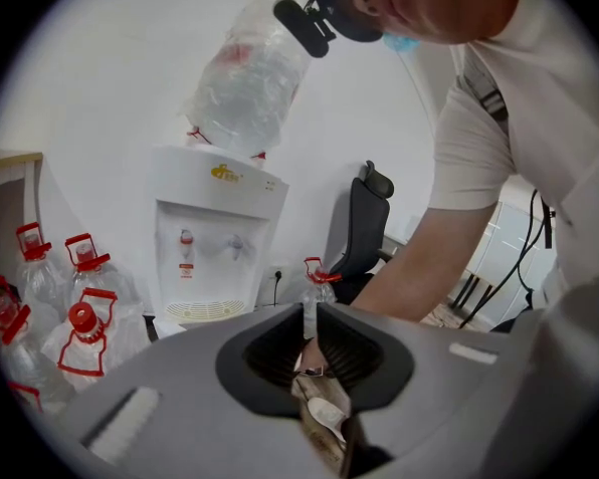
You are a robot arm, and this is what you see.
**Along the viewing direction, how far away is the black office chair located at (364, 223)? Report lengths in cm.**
about 83cm

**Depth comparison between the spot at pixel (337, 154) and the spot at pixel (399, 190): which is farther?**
the spot at pixel (399, 190)

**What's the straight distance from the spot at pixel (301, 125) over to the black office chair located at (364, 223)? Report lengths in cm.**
about 62cm

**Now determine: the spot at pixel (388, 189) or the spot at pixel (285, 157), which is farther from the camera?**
the spot at pixel (388, 189)

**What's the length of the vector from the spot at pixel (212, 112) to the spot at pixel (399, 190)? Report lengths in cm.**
about 148cm

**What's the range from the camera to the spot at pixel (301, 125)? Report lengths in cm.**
about 55cm

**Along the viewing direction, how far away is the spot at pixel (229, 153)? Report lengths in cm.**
about 30cm

